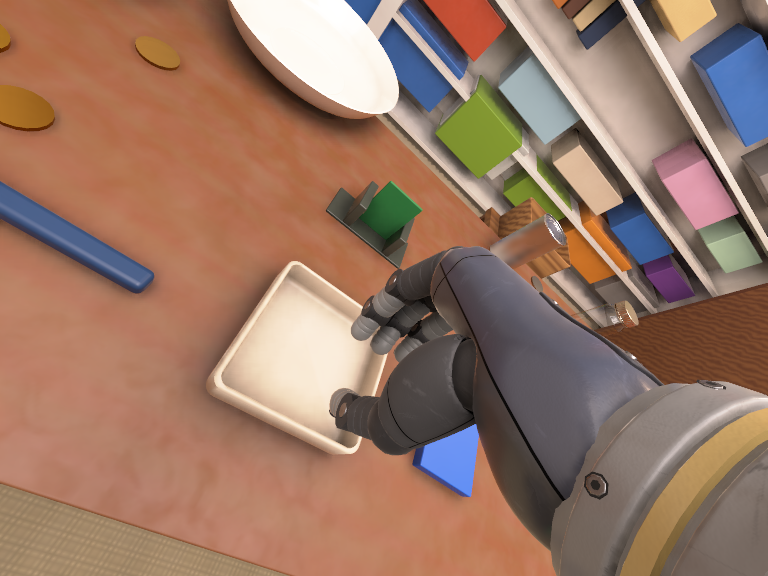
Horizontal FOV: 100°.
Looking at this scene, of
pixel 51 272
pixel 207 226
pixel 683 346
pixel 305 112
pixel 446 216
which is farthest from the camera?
pixel 683 346

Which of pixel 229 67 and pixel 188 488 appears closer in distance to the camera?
pixel 188 488

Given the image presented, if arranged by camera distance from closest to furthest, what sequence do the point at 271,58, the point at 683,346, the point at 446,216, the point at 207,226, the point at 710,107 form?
1. the point at 207,226
2. the point at 271,58
3. the point at 446,216
4. the point at 710,107
5. the point at 683,346

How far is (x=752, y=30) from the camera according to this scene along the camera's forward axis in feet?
5.106

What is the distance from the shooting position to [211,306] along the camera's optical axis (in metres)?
0.316

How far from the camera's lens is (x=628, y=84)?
1.957m

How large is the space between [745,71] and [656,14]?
52.3 cm

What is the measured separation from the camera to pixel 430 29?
187.2cm

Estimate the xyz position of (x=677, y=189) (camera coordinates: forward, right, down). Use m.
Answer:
(2.059, 1.861, -0.624)

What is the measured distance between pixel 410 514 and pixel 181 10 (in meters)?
0.697

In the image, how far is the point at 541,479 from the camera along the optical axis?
0.213 feet

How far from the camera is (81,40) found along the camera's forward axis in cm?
33.8

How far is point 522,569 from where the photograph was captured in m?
0.426

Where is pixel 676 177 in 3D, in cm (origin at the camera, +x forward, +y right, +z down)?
(201.0, 181.1, -68.4)

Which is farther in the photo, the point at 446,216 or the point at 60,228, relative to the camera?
the point at 446,216

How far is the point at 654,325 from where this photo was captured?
251.1cm

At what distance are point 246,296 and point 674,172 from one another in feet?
8.736

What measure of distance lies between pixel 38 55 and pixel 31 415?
0.331 m

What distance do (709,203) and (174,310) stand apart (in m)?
2.928

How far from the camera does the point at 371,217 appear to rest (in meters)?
0.478

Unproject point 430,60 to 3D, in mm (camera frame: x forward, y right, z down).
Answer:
(1871, 268, -1311)

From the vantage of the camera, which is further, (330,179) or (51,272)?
(330,179)

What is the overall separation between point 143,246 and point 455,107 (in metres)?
2.202
